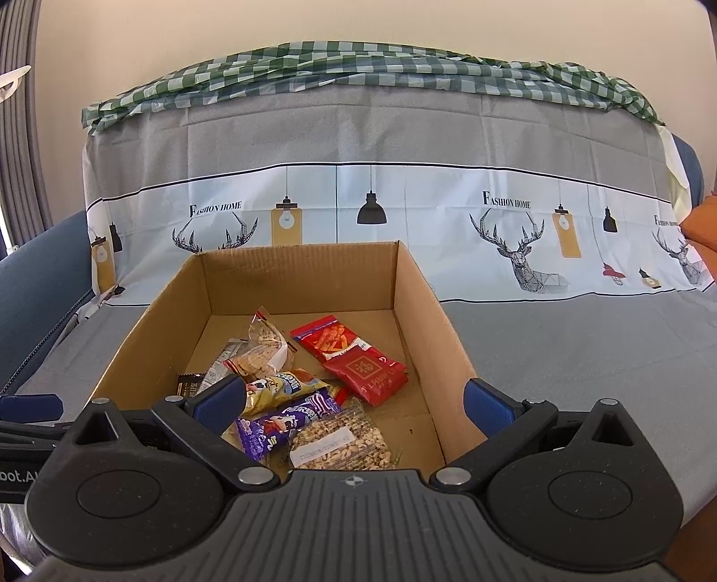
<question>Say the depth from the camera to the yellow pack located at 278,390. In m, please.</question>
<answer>Looks like 0.284 m.</answer>
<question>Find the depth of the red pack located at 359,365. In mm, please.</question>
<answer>I'd estimate 340 mm.</answer>
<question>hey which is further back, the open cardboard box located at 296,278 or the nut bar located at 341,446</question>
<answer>My answer is the open cardboard box.</answer>
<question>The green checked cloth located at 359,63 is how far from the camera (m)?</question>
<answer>Roughly 0.560 m from the viewpoint.</answer>
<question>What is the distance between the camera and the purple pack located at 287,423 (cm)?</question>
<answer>Estimated at 25.8 cm.</answer>
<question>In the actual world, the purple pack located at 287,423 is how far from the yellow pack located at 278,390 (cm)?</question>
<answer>It's about 3.6 cm.</answer>
